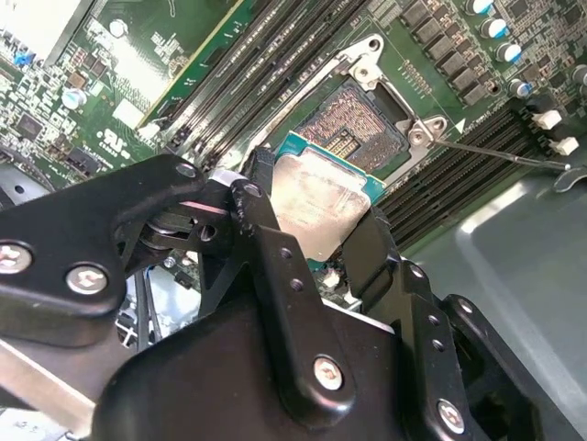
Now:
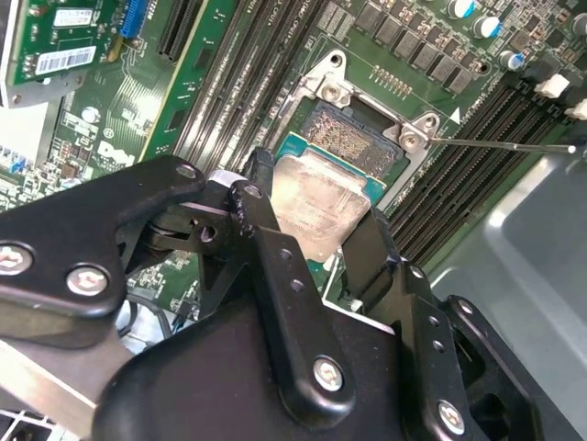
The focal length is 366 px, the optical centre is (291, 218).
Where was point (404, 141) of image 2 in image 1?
[411, 136]
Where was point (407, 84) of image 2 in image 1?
[429, 84]
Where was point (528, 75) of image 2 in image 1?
[532, 104]
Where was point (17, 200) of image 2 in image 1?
[7, 98]
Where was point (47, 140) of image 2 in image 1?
[63, 42]
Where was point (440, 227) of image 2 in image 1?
[419, 224]
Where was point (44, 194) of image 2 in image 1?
[40, 101]
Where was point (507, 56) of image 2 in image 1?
[517, 84]
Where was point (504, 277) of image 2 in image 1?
[468, 277]
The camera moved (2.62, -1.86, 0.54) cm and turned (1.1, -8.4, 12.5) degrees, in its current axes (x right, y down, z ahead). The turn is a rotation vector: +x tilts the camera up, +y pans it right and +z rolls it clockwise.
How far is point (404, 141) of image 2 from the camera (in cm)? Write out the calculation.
In image 1: (411, 136)
Lens distortion: small
With the camera's turn undone = (411, 136) rotated by (-1.1, 8.4, -12.5) degrees = (451, 108)
Parallax in x = 451 − 404 = 47 px
Pixels from centre = 451 − 291 = 160 px
Depth = (focal length × move right − pixels from centre × move ahead) / parallax = (366 × 2.62 − 160 × 0.54) / 47 = (958.92 − 86.4) / 47 = 872.52 / 47 = 18.6 cm
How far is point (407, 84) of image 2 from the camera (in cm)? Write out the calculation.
In image 1: (429, 84)
Lens distortion: small
With the camera's turn undone = (429, 84) rotated by (-1.1, 8.4, -12.5) degrees = (458, 50)
Parallax in x = 458 − 407 = 51 px
Pixels from centre = 458 − 291 = 167 px
Depth = (focal length × move right − pixels from centre × move ahead) / parallax = (366 × 2.62 − 167 × 0.54) / 51 = (958.92 − 90.18) / 51 = 868.74 / 51 = 17.0 cm
